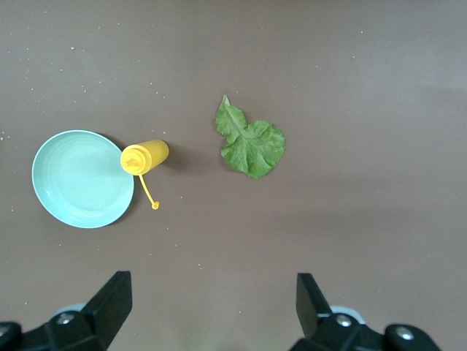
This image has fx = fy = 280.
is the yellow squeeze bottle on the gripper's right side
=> Nope.
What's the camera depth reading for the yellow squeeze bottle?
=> About 42.1 cm.
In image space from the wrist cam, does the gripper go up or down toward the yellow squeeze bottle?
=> Up.
